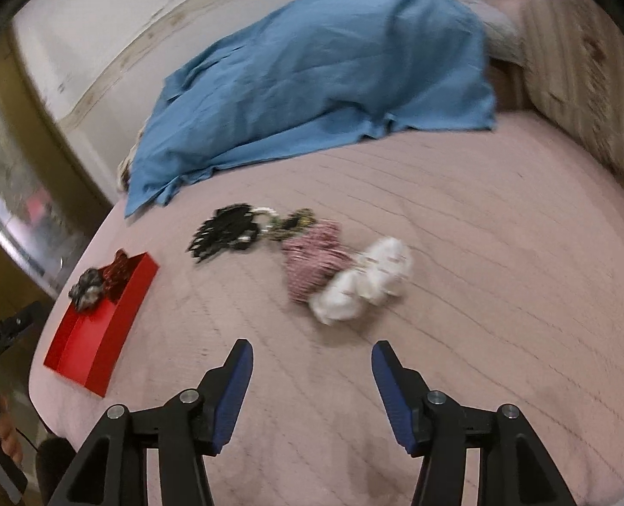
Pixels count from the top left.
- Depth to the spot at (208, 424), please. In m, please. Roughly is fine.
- 0.06 metres
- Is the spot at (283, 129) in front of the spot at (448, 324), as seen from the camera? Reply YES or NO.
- NO
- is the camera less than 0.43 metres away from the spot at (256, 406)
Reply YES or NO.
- YES
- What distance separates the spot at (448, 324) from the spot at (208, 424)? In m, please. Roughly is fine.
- 0.19 metres
